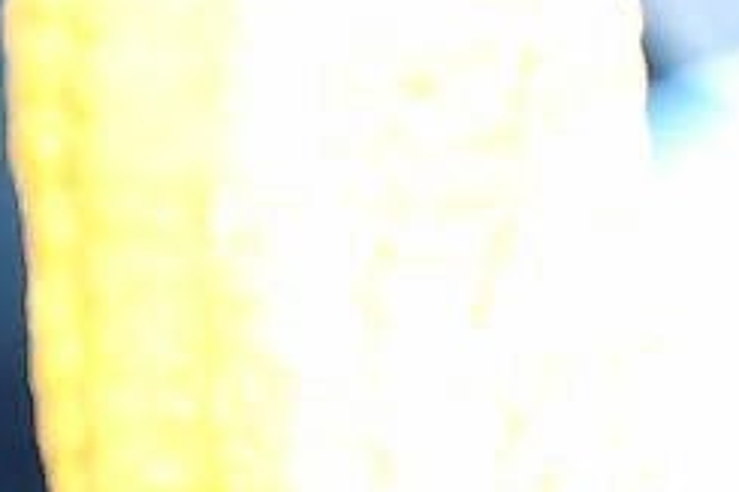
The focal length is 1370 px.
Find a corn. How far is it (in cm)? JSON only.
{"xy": [327, 67], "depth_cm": 8.1}
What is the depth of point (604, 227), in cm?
8.9
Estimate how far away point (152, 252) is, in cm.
8.2
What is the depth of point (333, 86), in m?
0.081
